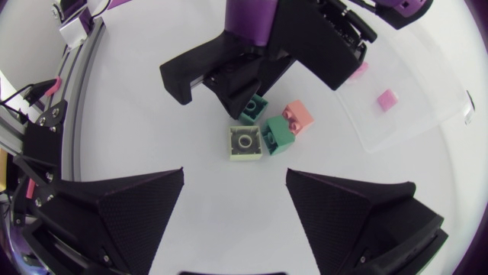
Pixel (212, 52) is 11.2 centimeters above the table.
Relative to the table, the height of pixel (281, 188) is 0.0 centimeters.
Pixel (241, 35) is 11.5 centimeters above the table.
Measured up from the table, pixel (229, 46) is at 11.1 centimeters.
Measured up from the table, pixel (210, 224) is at 0.0 centimeters.
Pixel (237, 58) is 10.4 centimeters above the table.
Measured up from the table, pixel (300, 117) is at 3.0 centimeters.
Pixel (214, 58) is 11.2 centimeters above the table.
